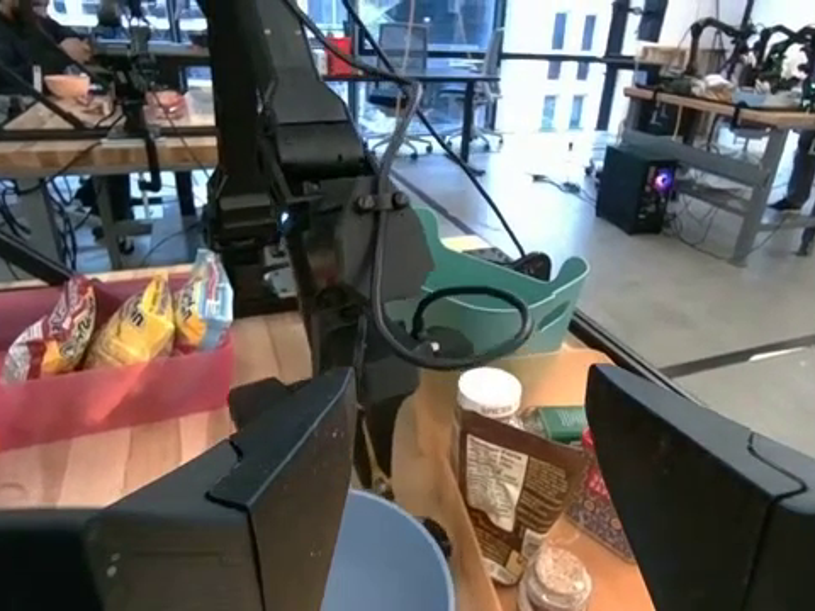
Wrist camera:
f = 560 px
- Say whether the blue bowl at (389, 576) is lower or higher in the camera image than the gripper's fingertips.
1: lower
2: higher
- 1: lower
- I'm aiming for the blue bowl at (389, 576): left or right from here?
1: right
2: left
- 2: left
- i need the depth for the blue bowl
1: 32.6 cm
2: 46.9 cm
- 1: 32.6 cm
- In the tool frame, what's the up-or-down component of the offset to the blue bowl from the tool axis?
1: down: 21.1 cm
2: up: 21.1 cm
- 1: down: 21.1 cm
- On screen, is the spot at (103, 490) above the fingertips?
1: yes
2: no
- 2: no
